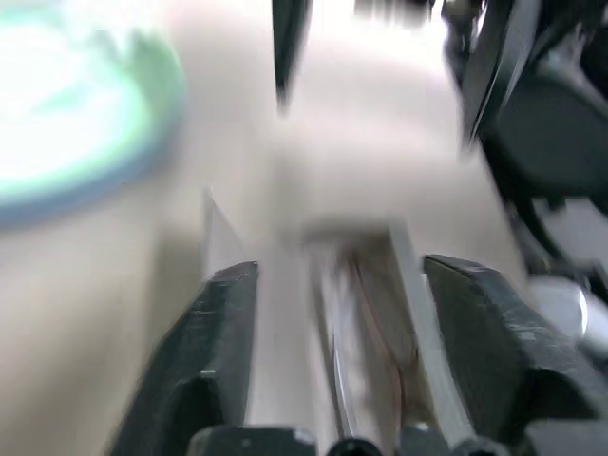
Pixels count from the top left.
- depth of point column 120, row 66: 263 millimetres
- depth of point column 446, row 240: 239 millimetres
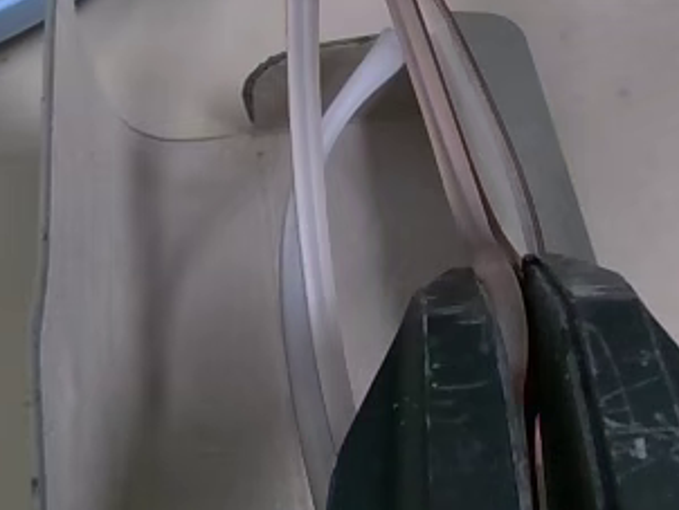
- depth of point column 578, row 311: 79 millimetres
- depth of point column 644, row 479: 63 millimetres
